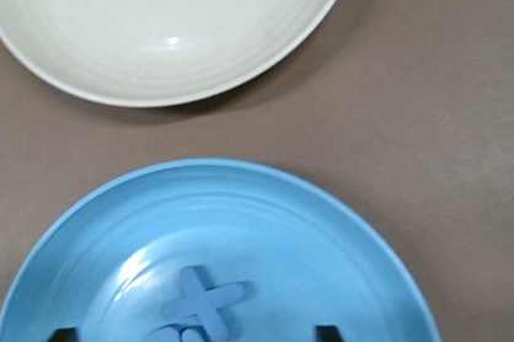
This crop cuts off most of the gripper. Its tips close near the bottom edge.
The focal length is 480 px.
The distance from the fingertips to the blue plate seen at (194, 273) is 6 cm.
